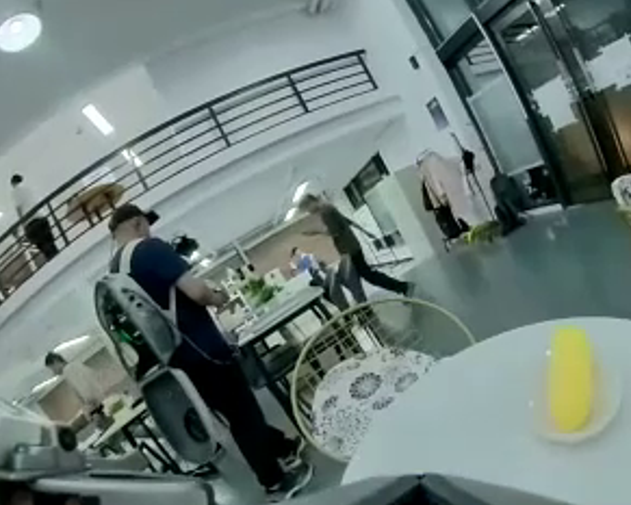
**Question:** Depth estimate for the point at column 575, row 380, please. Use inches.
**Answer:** 10.8 in

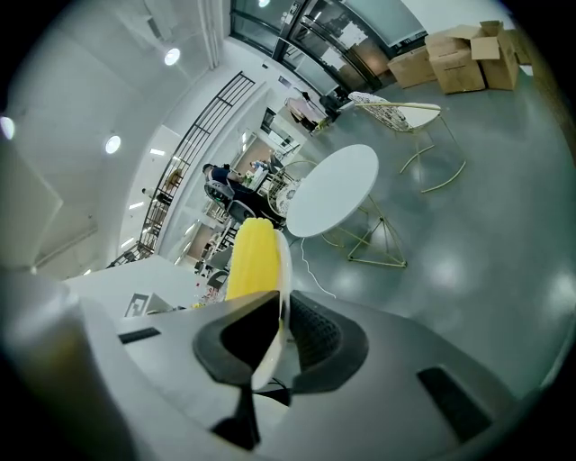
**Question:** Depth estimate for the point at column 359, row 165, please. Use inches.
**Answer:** 17.5 in

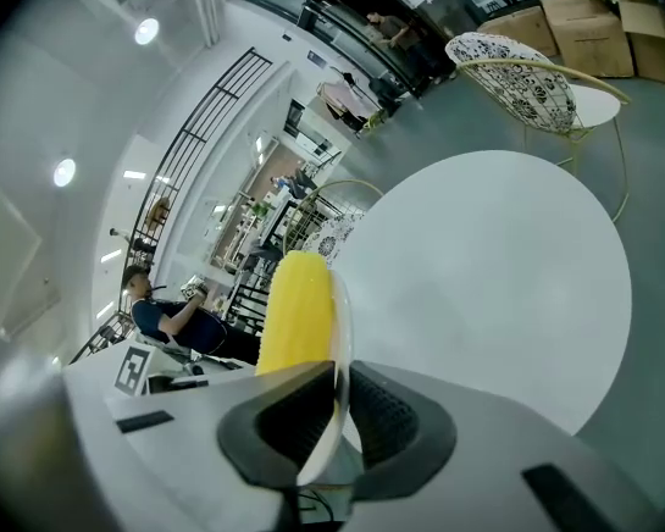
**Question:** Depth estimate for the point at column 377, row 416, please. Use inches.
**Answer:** 2.8 in

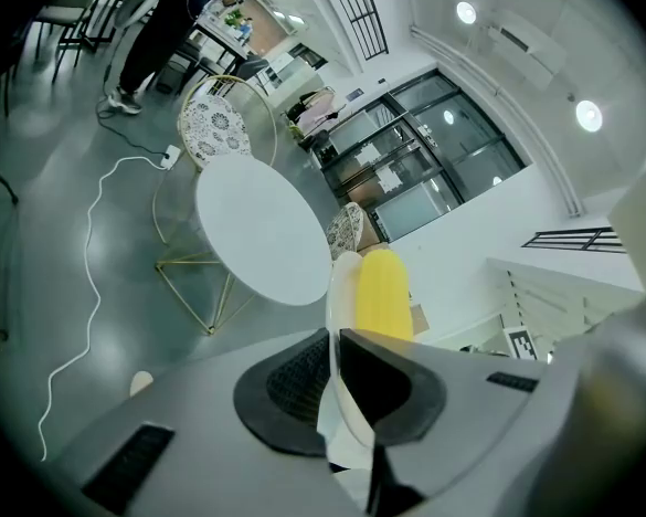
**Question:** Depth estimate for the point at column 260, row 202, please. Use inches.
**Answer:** 17.1 in

